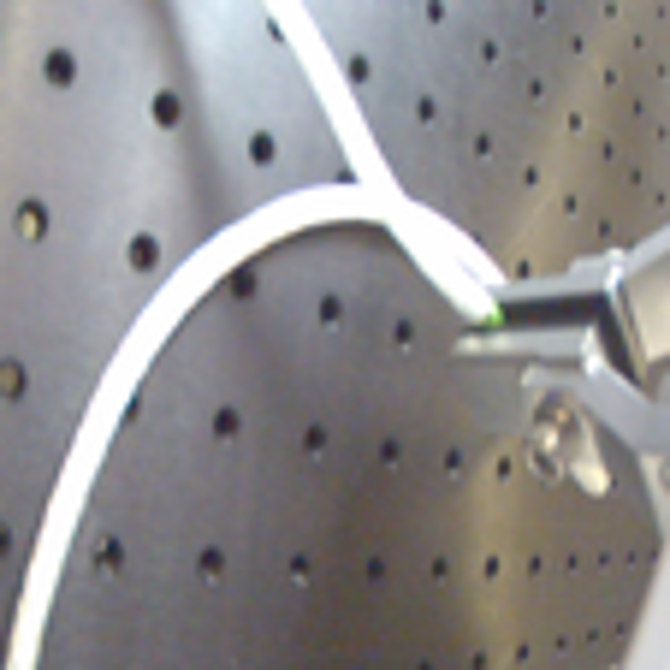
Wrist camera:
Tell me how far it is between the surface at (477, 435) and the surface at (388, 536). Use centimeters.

4.0 centimeters

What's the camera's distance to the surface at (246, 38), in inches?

5.7 inches

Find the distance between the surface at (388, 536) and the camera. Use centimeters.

17.3 centimeters

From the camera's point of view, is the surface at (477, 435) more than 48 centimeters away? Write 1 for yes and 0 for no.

0

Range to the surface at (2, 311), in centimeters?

11.5 centimeters

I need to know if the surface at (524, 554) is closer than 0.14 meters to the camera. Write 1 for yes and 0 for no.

0

